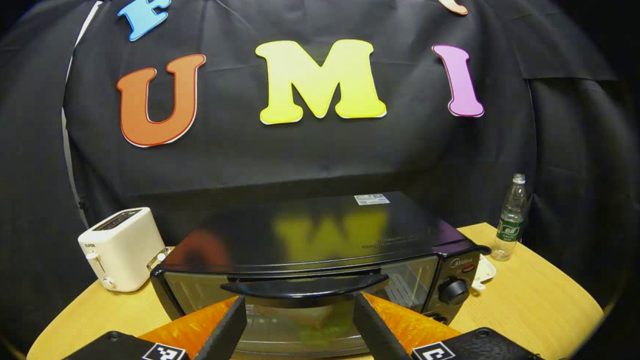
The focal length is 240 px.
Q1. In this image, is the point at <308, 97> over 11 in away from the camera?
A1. Yes

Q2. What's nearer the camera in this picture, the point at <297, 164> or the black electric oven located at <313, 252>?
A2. black electric oven located at <313, 252>

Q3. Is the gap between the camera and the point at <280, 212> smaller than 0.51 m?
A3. Yes

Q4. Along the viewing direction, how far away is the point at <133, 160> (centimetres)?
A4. 50.0

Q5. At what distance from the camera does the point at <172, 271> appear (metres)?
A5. 0.157

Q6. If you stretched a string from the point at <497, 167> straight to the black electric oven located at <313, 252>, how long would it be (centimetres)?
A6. 74.1

